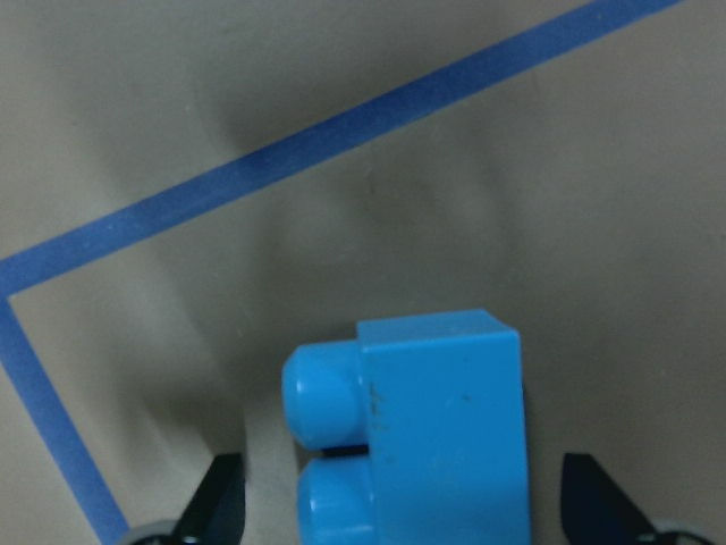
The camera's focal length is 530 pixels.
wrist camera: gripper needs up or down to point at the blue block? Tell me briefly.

Move the hand up.

